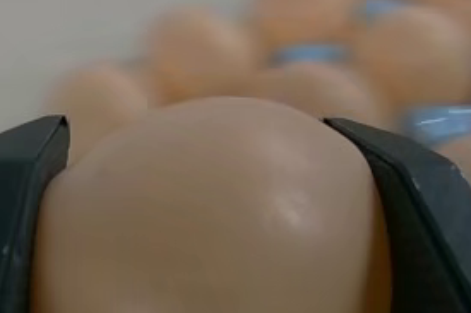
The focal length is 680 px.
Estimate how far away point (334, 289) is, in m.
0.069
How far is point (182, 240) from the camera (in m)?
0.069
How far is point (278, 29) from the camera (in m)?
0.236
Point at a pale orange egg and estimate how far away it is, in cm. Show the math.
Pixel: (202, 295)
Opposite edges: (37, 275), (364, 307)
Apparent span = sqrt((364 - 37)^2 + (307 - 275)^2) = 329 px
Physical span ≈ 3.5 cm
Distance = focal length * physical span / apparent span = 680 * 3.5 / 329 = 7.2 cm
